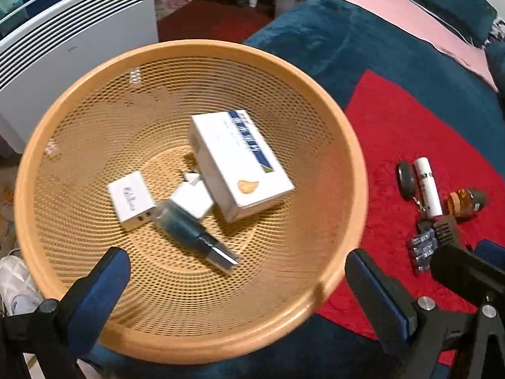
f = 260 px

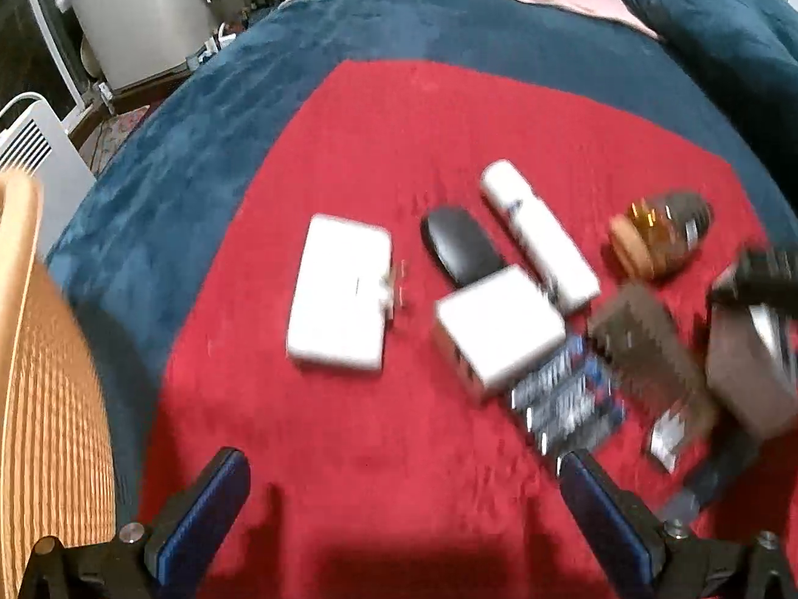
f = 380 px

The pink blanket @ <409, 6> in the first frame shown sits 0.784 m from the camera.
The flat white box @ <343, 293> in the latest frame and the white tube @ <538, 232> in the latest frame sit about 0.105 m from each other.
